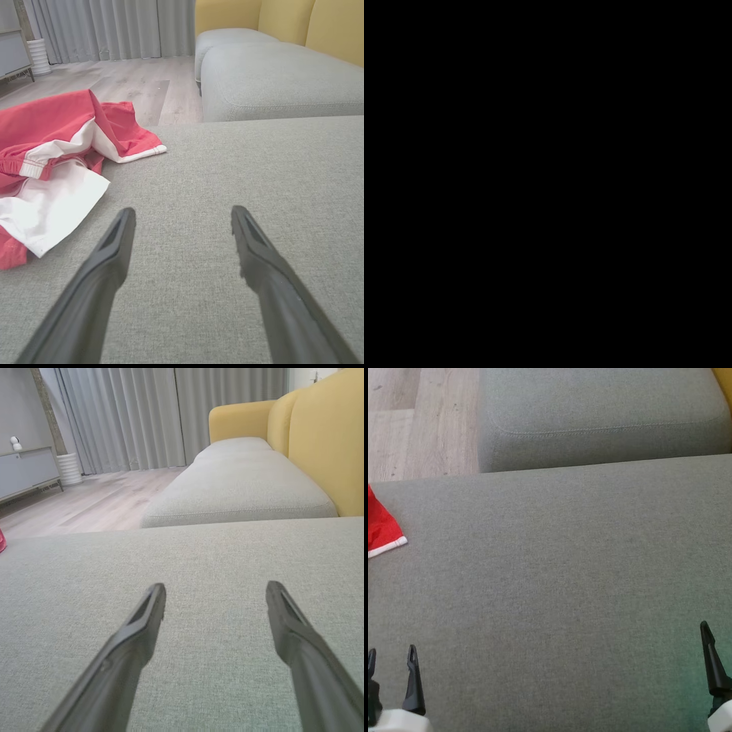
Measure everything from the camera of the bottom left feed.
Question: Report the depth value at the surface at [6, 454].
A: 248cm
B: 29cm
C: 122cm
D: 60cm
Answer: A

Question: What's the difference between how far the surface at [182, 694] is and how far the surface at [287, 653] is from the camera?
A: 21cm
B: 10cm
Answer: B

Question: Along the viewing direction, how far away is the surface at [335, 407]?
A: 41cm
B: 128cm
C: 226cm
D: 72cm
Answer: D

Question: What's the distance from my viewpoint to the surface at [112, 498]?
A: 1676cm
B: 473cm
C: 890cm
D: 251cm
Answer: D

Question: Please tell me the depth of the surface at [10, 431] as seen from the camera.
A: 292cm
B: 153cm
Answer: A

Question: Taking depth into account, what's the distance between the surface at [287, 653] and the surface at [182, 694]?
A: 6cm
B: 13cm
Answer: B

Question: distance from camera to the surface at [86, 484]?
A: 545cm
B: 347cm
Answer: B

